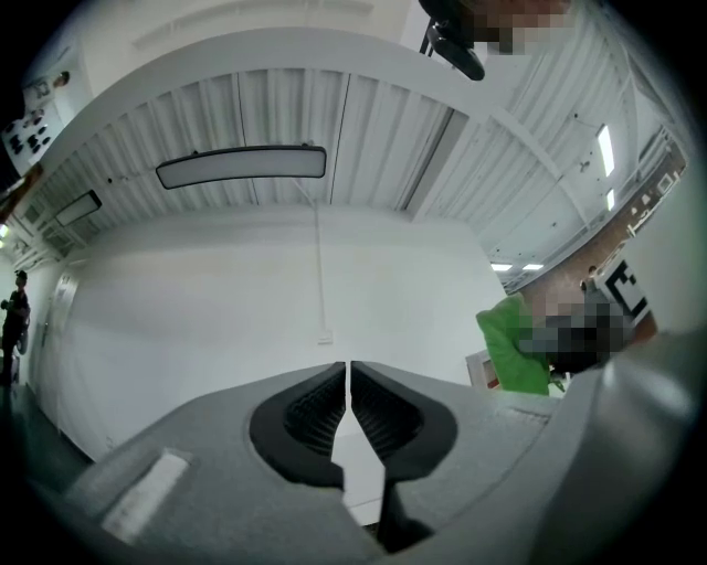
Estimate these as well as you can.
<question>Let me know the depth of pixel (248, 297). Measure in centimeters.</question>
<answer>approximately 100.5 cm</answer>
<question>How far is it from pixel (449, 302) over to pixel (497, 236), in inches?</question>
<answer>approximately 95.1 in</answer>
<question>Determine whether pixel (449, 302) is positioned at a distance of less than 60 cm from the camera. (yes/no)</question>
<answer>no</answer>
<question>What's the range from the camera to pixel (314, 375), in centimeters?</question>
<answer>approximately 8.5 cm</answer>
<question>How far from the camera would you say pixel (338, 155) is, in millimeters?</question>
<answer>approximately 1191 mm</answer>
